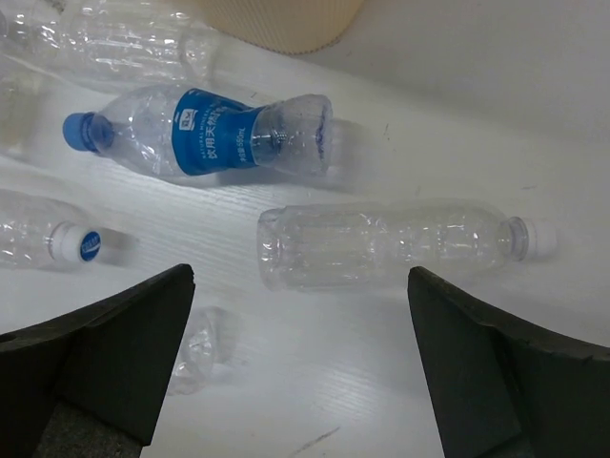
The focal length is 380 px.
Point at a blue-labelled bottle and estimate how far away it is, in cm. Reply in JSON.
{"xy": [168, 131], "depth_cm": 26.3}
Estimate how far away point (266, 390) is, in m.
0.315
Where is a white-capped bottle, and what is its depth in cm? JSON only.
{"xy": [315, 247], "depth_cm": 31.3}
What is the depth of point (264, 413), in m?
0.315
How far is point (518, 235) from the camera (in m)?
0.264
